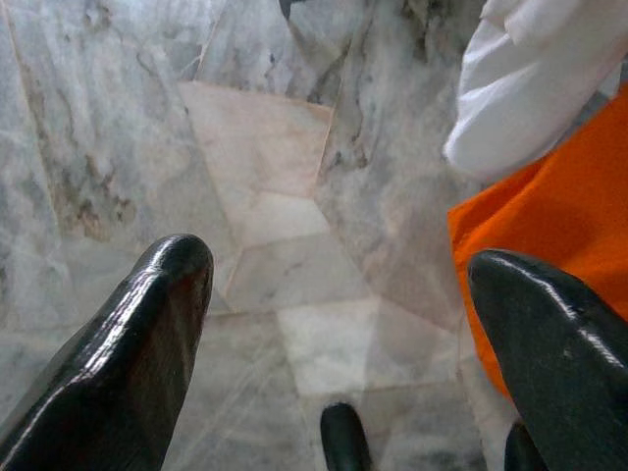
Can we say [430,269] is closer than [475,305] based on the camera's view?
No

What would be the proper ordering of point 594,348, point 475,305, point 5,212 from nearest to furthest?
point 594,348, point 475,305, point 5,212

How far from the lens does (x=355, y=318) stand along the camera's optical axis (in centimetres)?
70.0

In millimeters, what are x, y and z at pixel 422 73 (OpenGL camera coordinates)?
(226, 339, -832)

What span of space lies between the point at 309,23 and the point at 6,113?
67.8 cm

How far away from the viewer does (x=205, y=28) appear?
34.79 inches

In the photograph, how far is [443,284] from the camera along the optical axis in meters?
0.711

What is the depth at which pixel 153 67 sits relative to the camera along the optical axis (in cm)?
86.0

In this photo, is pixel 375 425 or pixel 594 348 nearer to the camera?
pixel 594 348

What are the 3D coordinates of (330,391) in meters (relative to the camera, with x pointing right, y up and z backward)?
(0.025, -0.266, -0.670)

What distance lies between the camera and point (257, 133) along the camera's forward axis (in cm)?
80.4

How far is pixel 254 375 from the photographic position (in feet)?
2.228

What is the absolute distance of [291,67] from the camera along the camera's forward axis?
84.7cm

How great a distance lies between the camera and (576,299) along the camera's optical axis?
6.8 centimetres

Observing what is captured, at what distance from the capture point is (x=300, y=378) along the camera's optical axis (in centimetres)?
67.6

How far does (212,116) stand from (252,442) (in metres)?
0.622

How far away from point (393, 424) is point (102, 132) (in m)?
0.793

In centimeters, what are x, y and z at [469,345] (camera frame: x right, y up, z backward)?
(26.7, -19.4, -68.4)

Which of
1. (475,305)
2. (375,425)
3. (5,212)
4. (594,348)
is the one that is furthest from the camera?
(5,212)

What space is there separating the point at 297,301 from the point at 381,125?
39.0cm

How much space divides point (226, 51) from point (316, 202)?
407mm

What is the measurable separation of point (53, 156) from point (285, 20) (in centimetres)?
57.2
